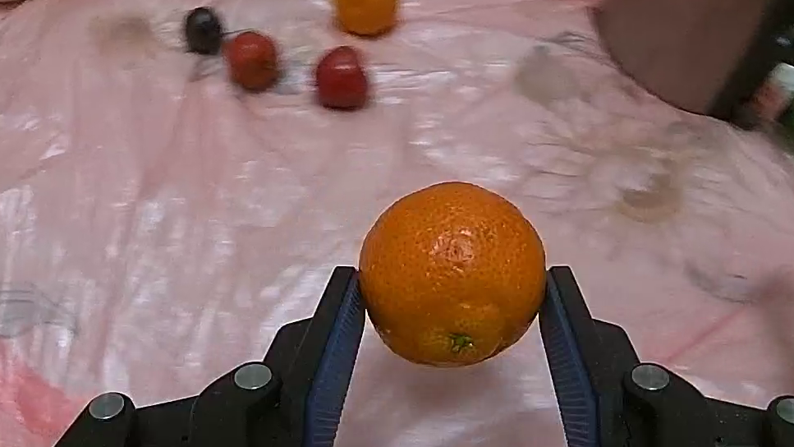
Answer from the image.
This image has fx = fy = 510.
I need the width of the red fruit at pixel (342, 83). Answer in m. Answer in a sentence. The real-world width of the red fruit at pixel (342, 83) is close to 0.027 m.
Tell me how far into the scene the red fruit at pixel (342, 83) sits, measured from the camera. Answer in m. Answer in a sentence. In this image, the depth of the red fruit at pixel (342, 83) is roughly 0.253 m.
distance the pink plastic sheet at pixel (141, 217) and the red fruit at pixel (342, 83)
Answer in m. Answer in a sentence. The distance of the pink plastic sheet at pixel (141, 217) from the red fruit at pixel (342, 83) is about 0.121 m.
